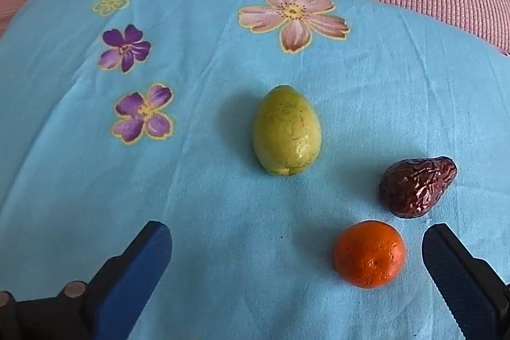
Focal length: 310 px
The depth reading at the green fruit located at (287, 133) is 15.9 centimeters.
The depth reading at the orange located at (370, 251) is 13.7 centimeters.
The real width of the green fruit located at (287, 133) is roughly 3.7 centimeters.
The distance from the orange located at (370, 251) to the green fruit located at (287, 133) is 7.3 centimeters.
